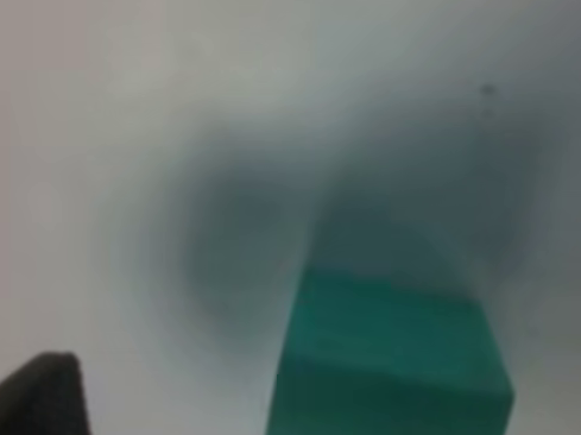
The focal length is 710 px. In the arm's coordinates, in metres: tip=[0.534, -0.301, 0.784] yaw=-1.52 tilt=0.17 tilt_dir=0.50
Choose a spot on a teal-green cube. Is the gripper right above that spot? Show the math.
Teal-green cube: at (387, 395)
Going straight down, the gripper lands at: (340, 391)
Offset right in the picture ≈ 0.008 m
Offset up in the picture ≈ 0.001 m
Picture right, in the arm's axes = (cos(yaw), sin(yaw)) = (cos(-1.52), sin(-1.52)) = (0.051, -0.999)
Picture up, in the arm's axes = (-sin(yaw), cos(yaw)) = (0.999, 0.051)
Move = offset right × picture right + offset up × picture up = 0.008 × (0.051, -0.999) + 0.001 × (0.999, 0.051) = (0.001, -0.008) m
Goal = tip + move = (0.534, -0.301) + (0.001, -0.008) = (0.535, -0.309) m
Length of the move = √(0.001² + (-0.008)²) = 0.008 m
Lined up (within 0.02 m)? 0.008 < 0.02, so yes
